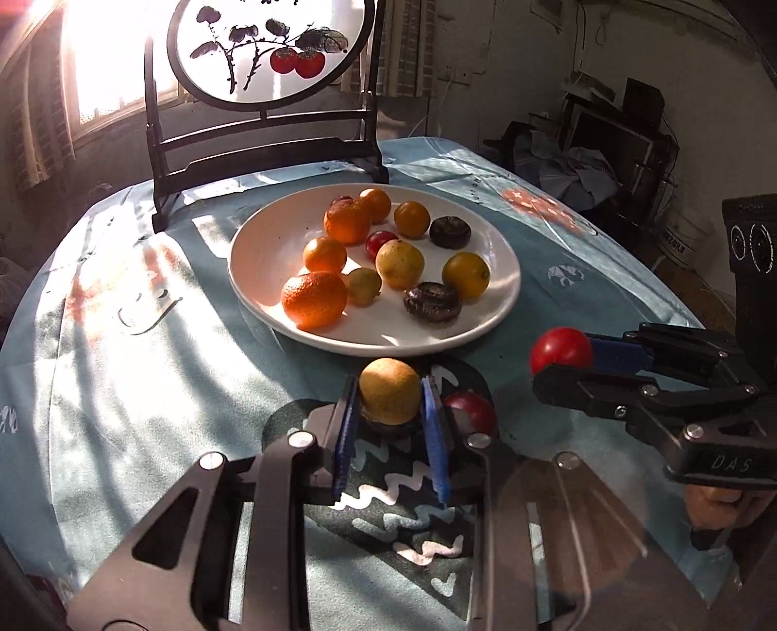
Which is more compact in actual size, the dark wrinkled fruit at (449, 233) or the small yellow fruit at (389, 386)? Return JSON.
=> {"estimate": "small yellow fruit"}
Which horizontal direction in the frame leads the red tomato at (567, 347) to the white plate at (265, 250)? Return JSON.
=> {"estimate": "left"}
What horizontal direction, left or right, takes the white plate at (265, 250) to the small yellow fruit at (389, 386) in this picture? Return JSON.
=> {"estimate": "right"}
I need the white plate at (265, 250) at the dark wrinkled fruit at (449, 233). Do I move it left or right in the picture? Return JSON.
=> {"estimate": "right"}
